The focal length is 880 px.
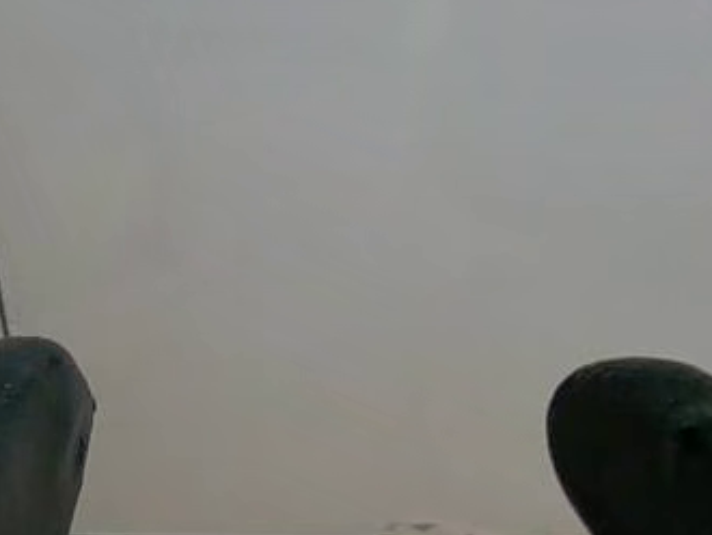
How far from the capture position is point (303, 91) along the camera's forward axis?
46.8cm

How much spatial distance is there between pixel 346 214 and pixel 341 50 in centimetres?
10.6

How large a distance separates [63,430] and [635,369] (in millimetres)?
61

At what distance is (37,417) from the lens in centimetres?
7.9

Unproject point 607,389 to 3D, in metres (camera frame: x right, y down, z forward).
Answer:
(0.027, 0.013, 0.096)

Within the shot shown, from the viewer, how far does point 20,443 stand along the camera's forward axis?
0.073 m

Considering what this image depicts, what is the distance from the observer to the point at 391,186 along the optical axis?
1.692 feet

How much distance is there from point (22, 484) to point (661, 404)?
0.060 metres

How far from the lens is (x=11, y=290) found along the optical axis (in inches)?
21.27

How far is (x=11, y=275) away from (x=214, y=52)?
0.201 meters

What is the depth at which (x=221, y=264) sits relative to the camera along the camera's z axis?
54.3 centimetres

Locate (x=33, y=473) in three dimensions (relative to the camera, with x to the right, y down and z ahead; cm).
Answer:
(-2.9, 1.9, 7.5)

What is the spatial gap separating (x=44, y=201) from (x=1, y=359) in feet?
1.439

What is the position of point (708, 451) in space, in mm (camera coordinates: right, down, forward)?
(30, 16, 78)

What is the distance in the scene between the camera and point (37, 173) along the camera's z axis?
48.5 centimetres

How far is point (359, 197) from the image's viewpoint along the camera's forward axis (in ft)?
1.700

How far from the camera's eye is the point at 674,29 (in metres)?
0.469
